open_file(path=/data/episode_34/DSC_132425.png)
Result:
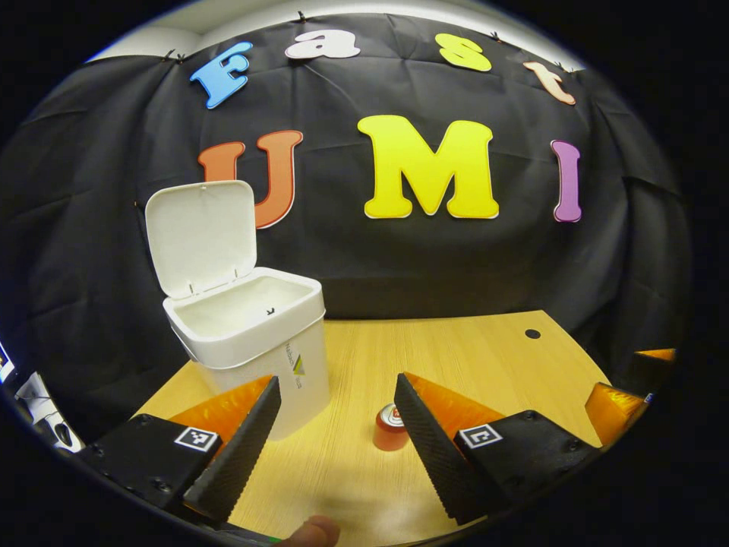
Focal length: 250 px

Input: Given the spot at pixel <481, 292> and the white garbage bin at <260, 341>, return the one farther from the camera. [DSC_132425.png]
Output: the spot at pixel <481, 292>
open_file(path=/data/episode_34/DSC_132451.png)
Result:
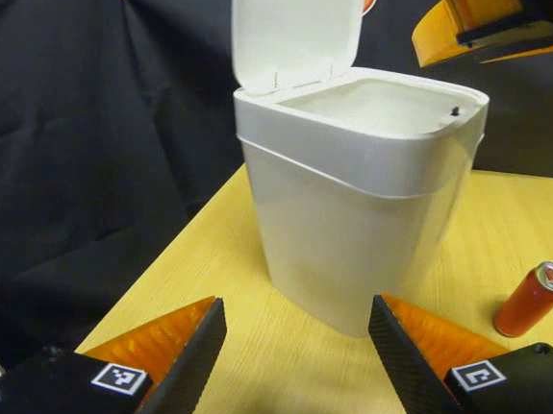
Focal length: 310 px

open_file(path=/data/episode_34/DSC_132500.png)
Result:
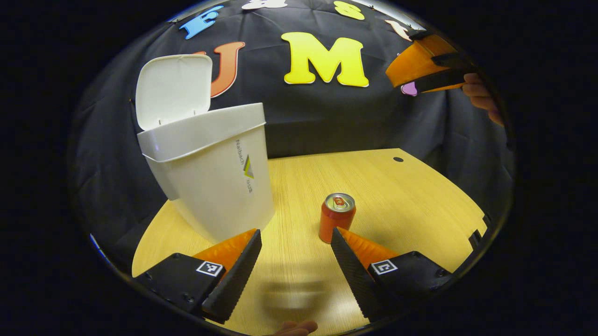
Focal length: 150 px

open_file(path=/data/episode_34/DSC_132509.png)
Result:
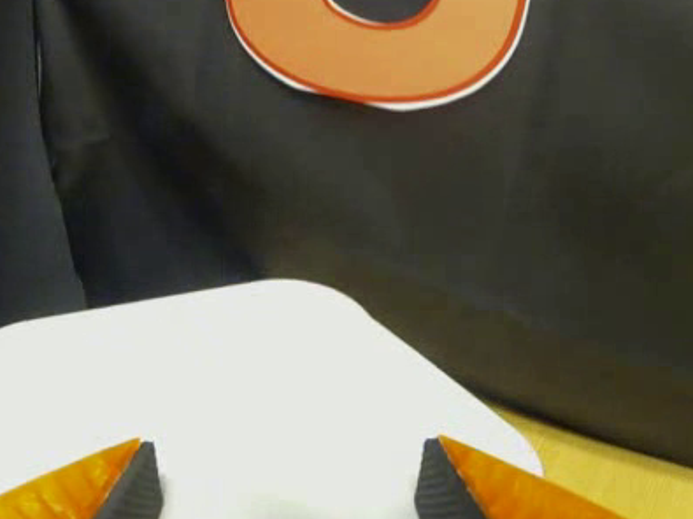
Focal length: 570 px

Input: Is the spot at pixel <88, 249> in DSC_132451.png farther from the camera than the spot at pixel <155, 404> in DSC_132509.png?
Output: yes
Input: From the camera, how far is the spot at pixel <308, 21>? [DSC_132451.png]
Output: 259 mm
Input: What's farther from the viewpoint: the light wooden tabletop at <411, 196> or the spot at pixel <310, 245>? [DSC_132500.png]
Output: the light wooden tabletop at <411, 196>
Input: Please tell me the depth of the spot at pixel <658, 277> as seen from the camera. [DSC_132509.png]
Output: 360 mm
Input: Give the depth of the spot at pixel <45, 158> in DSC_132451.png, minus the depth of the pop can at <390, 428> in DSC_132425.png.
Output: 269 mm
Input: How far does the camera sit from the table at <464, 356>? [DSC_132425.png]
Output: 534 mm
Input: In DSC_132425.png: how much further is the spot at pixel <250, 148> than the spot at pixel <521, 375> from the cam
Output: 82 mm
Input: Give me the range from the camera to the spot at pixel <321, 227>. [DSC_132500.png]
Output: 260 mm
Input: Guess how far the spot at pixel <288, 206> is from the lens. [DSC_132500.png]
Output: 387 mm
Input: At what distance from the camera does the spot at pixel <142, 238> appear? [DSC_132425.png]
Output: 536 mm
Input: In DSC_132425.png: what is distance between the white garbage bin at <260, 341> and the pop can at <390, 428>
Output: 220 mm
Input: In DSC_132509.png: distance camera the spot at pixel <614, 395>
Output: 439 mm
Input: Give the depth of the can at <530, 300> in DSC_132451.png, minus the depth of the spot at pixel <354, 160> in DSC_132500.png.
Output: -356 mm
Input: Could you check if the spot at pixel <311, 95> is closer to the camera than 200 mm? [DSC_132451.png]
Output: no
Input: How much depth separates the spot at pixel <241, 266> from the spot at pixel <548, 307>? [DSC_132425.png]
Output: 260 mm
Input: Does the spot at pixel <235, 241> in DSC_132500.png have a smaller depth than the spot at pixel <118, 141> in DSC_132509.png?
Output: yes
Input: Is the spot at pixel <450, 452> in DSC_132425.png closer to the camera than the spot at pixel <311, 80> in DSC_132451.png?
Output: yes
